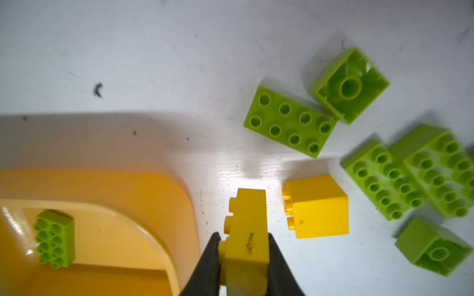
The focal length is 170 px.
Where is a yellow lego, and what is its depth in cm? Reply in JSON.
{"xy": [316, 204], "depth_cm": 12.1}
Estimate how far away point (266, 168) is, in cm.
14.9
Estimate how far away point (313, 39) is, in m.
0.12
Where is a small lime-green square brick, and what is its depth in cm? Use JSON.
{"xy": [53, 225], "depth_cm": 17.5}
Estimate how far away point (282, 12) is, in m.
0.12
